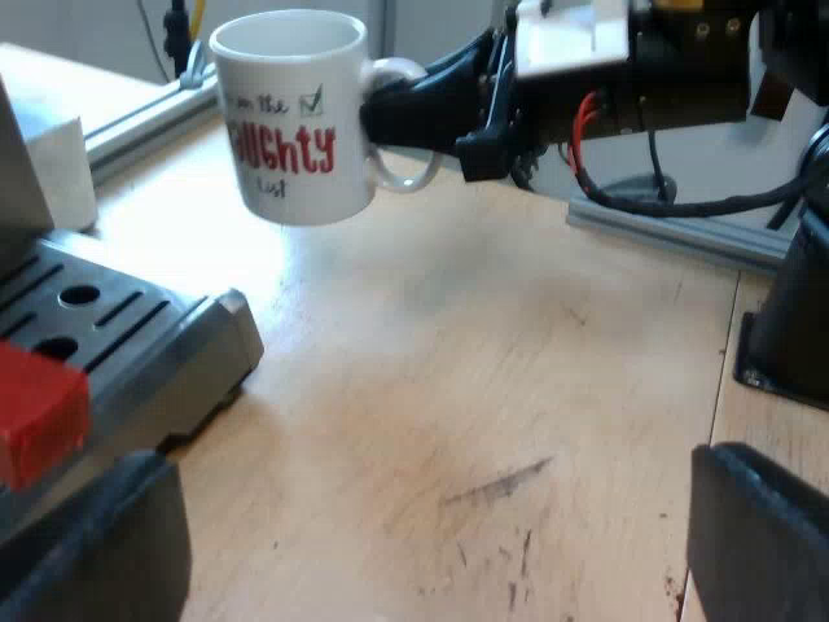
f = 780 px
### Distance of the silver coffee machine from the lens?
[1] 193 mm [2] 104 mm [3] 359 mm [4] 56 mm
3

